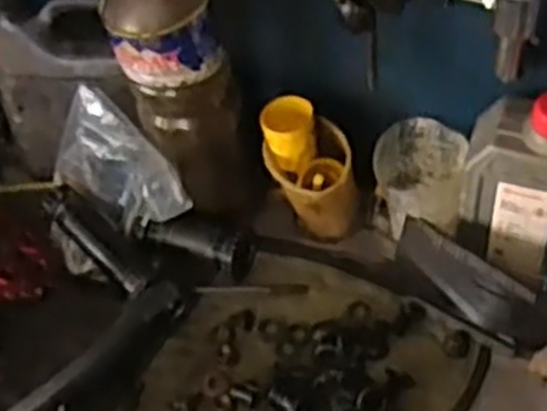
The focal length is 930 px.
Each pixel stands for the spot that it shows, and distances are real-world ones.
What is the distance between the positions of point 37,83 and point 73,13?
0.222 ft

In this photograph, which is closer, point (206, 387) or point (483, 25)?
point (483, 25)

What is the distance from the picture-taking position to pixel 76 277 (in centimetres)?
77.1

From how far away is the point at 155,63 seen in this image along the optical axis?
2.057 ft

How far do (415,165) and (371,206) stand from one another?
5.6 centimetres

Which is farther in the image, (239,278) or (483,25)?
(239,278)

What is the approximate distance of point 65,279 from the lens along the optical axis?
77.0cm

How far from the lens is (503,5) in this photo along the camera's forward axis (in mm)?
566

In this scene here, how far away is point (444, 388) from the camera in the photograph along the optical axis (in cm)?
67.5

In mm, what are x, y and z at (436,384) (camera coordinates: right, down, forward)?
(119, 132, 679)

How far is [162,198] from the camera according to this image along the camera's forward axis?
728mm

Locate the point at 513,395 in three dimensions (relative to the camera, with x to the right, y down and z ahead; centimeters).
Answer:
(17.7, 14.1, 67.8)

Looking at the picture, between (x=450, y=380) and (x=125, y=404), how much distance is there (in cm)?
23.8

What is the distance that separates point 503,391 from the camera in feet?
2.226

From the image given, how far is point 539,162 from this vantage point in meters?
0.612

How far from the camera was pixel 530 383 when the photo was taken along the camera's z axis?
2.230ft

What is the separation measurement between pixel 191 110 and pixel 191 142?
0.031 metres

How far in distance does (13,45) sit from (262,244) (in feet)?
0.789

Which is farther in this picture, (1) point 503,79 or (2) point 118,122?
(2) point 118,122

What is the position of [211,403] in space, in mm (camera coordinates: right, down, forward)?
(-44, 143, 685)

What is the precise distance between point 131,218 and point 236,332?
125 mm
